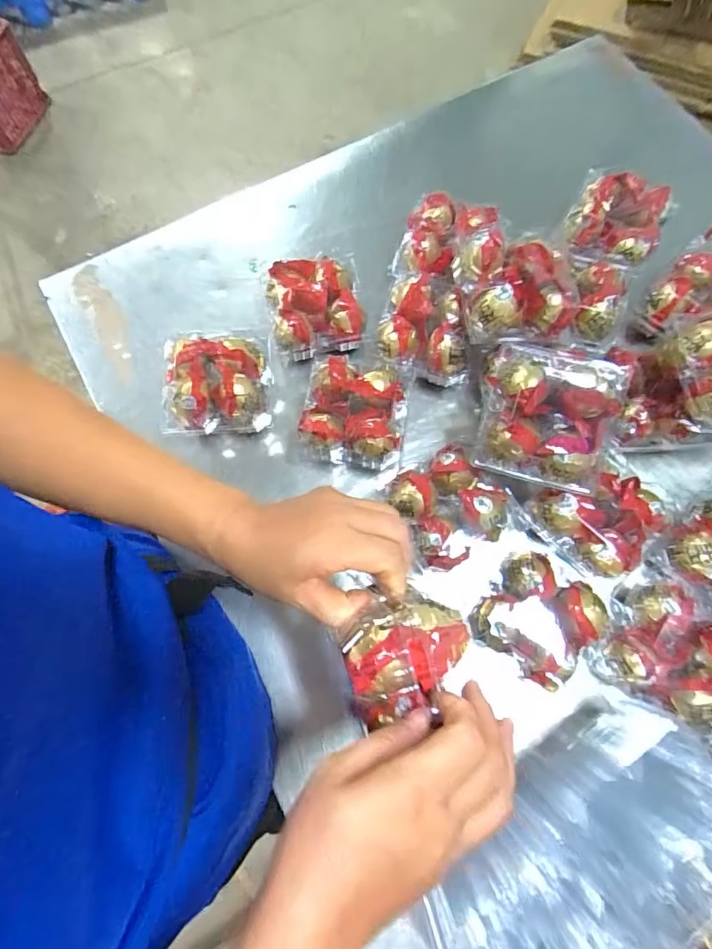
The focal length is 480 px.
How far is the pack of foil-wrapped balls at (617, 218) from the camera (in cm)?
59.4
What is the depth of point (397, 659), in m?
0.252
